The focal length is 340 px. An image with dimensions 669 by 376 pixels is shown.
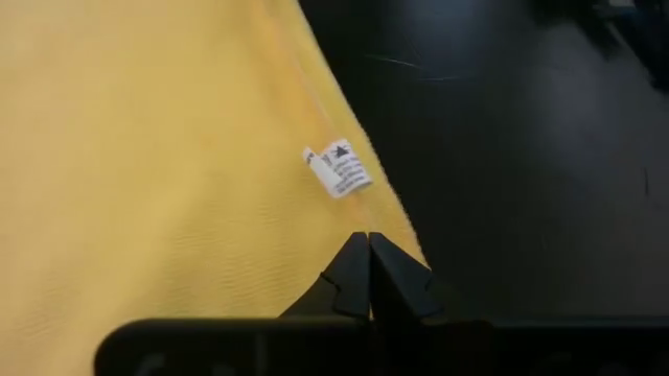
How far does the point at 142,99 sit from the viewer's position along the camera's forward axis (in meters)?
0.156

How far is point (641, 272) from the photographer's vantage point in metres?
0.144

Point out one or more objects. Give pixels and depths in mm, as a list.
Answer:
- small white label (337, 169): 134 mm

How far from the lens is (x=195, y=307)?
123mm

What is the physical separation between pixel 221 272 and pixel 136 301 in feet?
0.101

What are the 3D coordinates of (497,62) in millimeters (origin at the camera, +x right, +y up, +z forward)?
(89, 72, 187)

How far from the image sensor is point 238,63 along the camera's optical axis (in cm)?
17.0

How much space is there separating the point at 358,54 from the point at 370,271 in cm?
13.5

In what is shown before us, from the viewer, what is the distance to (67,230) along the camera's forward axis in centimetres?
13.0

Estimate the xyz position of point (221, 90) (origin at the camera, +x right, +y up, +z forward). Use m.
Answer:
(-0.056, 0.049, 0.162)

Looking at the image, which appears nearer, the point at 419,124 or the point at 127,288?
the point at 127,288

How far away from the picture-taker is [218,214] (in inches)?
5.44

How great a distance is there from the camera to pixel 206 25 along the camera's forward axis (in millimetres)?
177

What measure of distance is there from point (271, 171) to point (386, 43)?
10.0 centimetres

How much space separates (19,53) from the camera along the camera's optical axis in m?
0.159

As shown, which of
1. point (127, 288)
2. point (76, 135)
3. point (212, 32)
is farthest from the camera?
point (212, 32)

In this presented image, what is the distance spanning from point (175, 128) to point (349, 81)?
87mm
